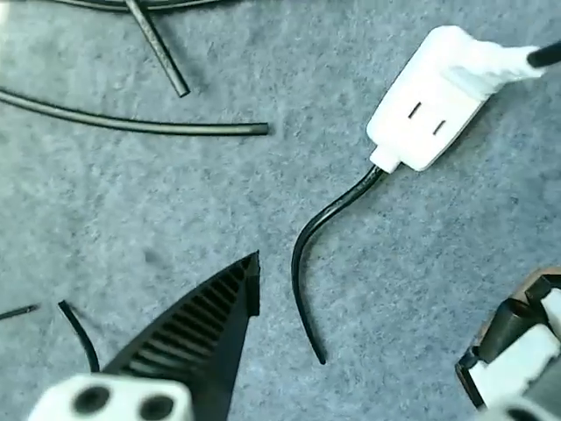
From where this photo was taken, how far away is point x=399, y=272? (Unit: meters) 0.199
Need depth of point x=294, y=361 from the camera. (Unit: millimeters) 225
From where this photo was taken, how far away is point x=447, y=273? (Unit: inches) 7.8
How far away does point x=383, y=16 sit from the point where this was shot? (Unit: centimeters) 15.4
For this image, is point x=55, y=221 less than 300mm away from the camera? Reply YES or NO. YES
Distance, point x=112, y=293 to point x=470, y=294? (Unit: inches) 7.3
